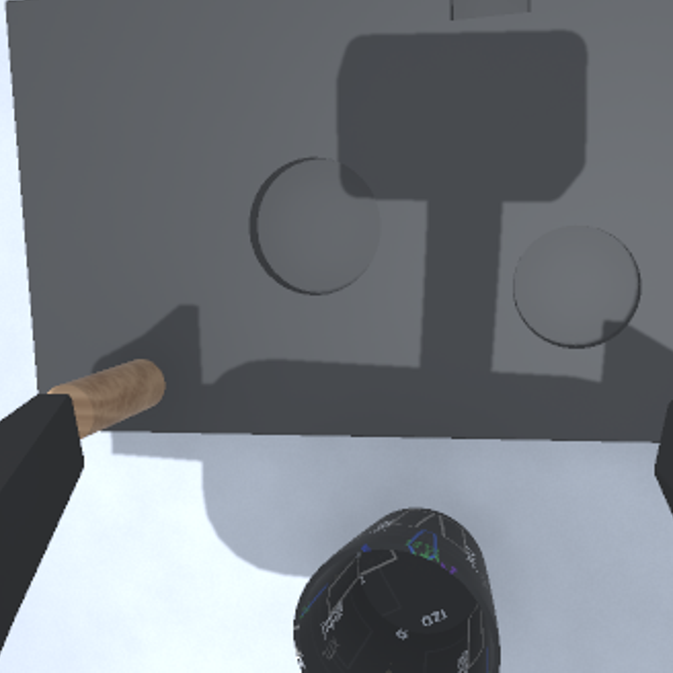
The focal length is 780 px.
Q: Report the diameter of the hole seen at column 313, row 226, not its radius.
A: 3.8cm
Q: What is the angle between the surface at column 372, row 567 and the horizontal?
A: 1 deg
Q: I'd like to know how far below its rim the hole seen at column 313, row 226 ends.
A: 0.6cm
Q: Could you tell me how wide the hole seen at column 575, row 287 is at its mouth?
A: 3.2cm
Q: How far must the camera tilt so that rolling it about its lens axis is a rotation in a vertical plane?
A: 73 deg
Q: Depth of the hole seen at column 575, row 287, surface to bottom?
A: 0.6cm
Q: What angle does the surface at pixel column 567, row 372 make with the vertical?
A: 90 deg
